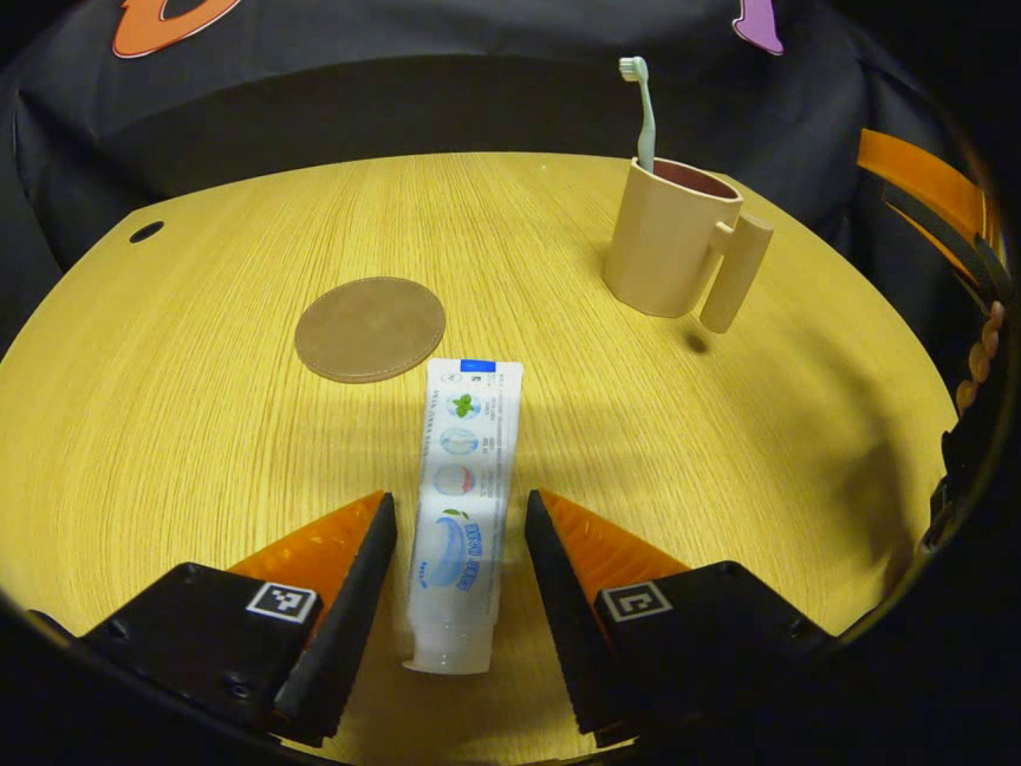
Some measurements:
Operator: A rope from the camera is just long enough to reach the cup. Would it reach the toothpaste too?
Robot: Yes.
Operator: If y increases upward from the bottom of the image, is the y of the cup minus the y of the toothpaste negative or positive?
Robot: Positive.
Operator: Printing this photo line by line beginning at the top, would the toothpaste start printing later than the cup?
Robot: Yes.
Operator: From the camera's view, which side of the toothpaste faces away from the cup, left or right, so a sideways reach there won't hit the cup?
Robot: Left.
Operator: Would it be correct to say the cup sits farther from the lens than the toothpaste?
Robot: Yes.
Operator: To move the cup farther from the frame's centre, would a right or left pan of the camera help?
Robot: Left.
